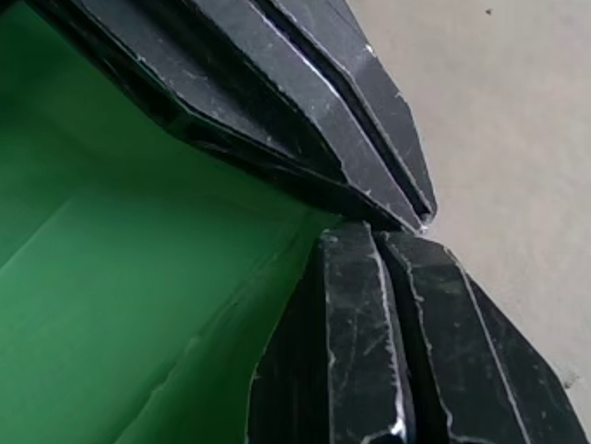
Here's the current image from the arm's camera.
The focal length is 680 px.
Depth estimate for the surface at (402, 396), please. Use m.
About 0.063 m.
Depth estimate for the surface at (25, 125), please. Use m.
About 0.114 m.
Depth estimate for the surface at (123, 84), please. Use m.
About 0.095 m.
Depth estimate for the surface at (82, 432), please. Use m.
About 0.093 m.
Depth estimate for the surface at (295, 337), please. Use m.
About 0.075 m.
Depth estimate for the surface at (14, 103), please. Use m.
About 0.115 m.
